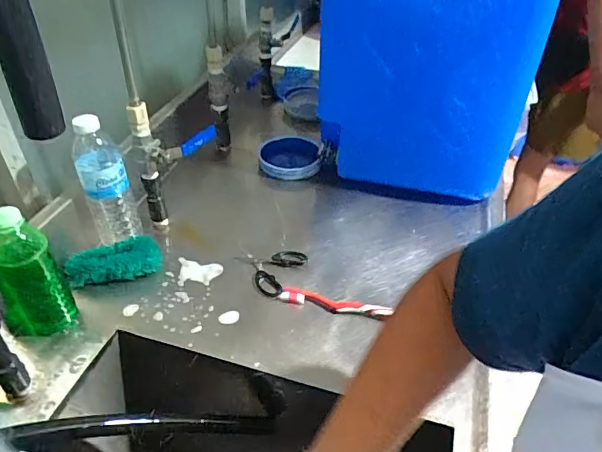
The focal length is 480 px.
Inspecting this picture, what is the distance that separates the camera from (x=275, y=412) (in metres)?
0.640

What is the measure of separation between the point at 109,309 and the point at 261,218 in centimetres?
44.2

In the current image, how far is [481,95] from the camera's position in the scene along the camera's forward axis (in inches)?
27.59

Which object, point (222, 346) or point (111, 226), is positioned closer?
point (222, 346)

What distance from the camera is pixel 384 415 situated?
1.256ft

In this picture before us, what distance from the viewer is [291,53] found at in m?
1.472

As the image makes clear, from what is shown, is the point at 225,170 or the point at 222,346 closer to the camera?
the point at 222,346

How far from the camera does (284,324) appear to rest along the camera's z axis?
0.624 m

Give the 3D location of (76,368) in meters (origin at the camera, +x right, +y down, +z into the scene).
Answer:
(-0.272, 0.173, 0.577)

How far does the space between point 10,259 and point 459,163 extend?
658 millimetres

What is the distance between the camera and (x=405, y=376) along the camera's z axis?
0.391 meters

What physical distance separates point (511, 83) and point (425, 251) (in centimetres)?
27.5

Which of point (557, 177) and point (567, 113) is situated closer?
point (567, 113)

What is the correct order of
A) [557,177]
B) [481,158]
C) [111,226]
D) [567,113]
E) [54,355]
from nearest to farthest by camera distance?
[54,355]
[111,226]
[481,158]
[567,113]
[557,177]

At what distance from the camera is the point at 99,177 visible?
63.2cm

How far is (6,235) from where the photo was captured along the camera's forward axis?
1.711ft

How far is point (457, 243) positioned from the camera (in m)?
0.755

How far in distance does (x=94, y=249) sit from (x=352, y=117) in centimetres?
47.0

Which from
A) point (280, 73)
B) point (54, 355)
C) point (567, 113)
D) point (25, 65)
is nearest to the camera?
point (25, 65)

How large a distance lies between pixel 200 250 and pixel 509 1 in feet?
1.786

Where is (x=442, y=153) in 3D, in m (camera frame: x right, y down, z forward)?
(0.235, -0.121, 0.795)

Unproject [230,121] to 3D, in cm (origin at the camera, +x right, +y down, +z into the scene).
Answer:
(-14.1, -20.7, 94.5)

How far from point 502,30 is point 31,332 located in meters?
0.728
